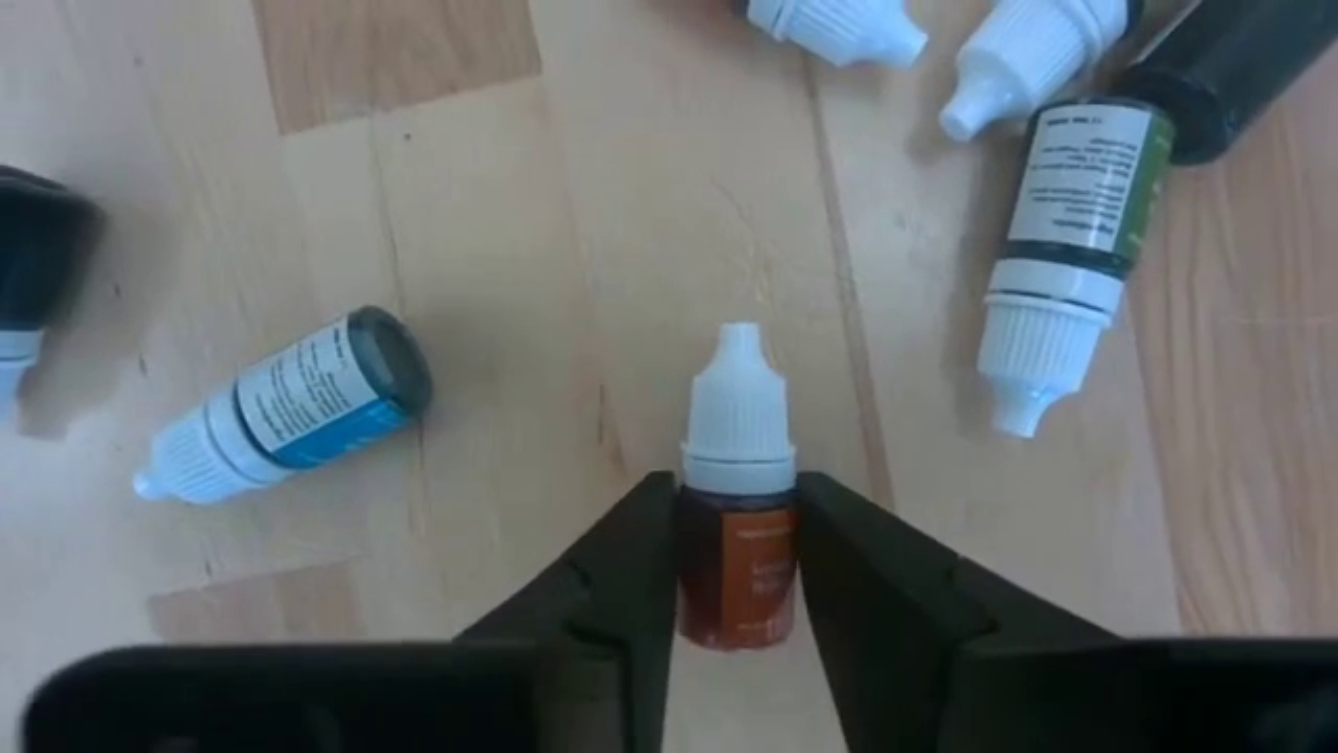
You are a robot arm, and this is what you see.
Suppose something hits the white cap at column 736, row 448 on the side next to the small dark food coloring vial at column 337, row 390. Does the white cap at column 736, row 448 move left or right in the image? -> right
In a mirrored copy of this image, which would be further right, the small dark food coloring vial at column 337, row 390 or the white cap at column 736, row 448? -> the small dark food coloring vial
